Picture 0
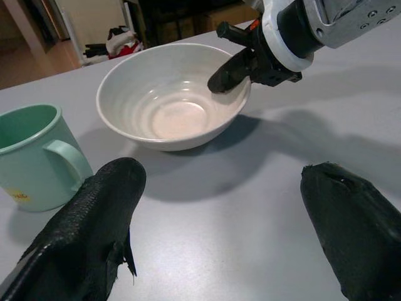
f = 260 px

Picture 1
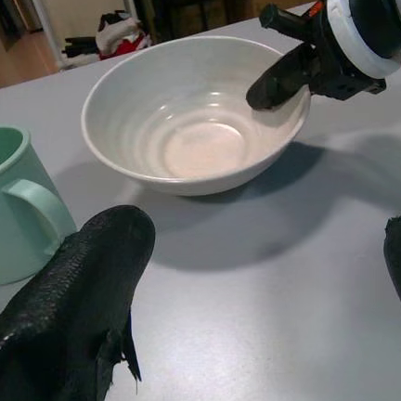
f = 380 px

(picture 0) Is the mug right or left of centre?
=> left
